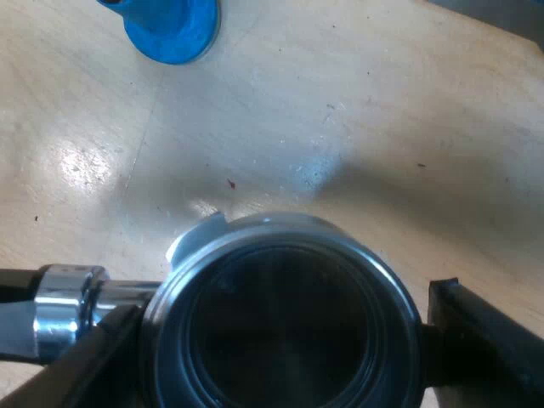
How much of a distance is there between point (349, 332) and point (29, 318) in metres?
0.078

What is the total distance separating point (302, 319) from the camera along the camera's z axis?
11.8 cm

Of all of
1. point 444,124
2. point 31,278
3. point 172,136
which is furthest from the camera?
point 172,136

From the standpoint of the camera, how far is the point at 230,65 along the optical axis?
0.274 meters

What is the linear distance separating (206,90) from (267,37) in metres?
0.042

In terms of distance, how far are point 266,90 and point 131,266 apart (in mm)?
127

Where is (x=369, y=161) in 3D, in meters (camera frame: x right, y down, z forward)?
(0.046, -0.027, 0.266)

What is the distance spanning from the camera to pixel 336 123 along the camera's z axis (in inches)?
10.52

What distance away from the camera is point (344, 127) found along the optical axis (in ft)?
0.875

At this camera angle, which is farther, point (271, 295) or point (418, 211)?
point (418, 211)

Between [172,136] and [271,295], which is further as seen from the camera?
[172,136]

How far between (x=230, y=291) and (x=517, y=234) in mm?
190

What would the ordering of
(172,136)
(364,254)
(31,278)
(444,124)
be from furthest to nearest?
(172,136)
(444,124)
(31,278)
(364,254)

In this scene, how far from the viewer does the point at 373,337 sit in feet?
0.388

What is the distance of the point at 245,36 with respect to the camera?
0.887ft

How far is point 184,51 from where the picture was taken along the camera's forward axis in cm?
26.5

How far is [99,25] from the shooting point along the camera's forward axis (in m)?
0.285

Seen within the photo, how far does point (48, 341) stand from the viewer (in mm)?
128

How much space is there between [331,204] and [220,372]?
16.6cm

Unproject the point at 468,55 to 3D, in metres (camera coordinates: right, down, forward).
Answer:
(0.091, -0.076, 0.251)

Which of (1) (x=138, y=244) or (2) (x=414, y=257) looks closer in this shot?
(2) (x=414, y=257)

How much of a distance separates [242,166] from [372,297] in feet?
0.573

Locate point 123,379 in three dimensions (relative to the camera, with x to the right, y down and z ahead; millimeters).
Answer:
(-28, 29, 92)
